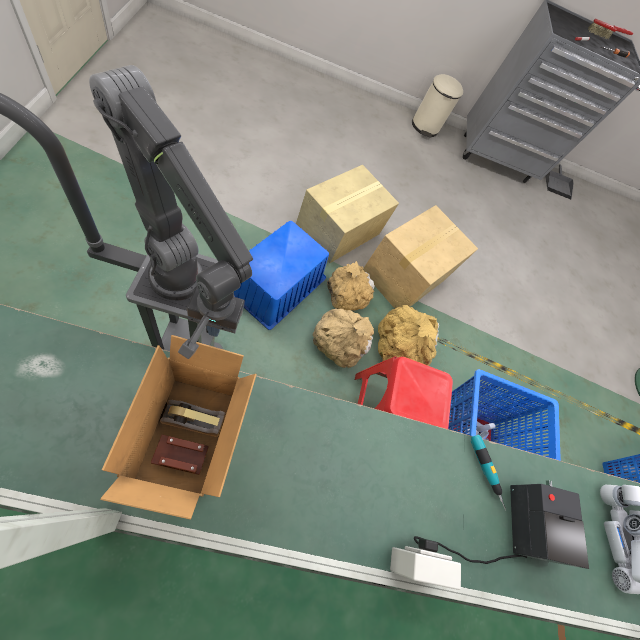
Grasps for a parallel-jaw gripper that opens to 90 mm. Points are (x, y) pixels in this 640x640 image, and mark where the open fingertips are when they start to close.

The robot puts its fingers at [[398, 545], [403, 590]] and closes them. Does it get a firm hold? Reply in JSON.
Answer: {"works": false, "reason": "slips"}

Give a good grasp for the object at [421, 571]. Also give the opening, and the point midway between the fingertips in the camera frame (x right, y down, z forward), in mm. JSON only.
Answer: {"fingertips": [[430, 587], [431, 546]], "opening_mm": 83, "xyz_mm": [264, 588, 884]}

